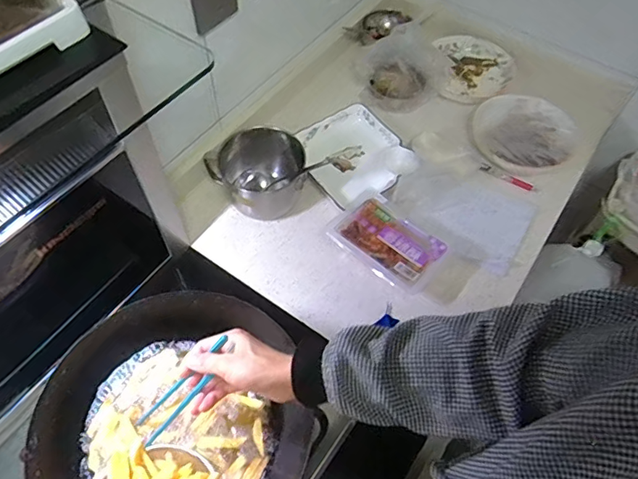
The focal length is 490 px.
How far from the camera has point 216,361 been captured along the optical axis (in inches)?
20.00

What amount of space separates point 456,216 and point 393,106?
29.0 centimetres

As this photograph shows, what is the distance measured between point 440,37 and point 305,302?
0.703 meters

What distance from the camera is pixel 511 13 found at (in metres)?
1.342

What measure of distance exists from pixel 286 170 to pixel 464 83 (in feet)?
1.529

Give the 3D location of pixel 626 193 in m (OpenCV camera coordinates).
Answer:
(0.619, -0.093, 0.996)

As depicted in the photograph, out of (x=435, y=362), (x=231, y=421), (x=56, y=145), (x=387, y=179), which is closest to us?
(x=435, y=362)

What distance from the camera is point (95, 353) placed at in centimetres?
62.6

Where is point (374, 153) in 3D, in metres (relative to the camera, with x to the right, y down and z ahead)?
(0.105, -0.164, 0.945)

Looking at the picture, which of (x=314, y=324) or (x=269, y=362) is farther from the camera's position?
(x=314, y=324)

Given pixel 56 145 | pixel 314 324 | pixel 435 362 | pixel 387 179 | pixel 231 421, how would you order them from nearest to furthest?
pixel 435 362
pixel 56 145
pixel 231 421
pixel 314 324
pixel 387 179

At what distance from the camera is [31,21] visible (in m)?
0.404

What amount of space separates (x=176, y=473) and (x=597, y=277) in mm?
893

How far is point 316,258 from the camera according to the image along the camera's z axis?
2.732ft

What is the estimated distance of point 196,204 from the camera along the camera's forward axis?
0.874 metres

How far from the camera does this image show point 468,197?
0.890 metres

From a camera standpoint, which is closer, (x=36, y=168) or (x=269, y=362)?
(x=269, y=362)

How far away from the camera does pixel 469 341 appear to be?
45.0cm

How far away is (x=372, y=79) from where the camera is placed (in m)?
1.005

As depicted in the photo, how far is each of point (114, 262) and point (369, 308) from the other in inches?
17.35

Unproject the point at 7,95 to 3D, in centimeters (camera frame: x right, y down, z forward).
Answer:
(-26.7, -12.3, 42.3)

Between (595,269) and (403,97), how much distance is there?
532 millimetres

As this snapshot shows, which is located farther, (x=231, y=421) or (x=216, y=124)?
(x=216, y=124)
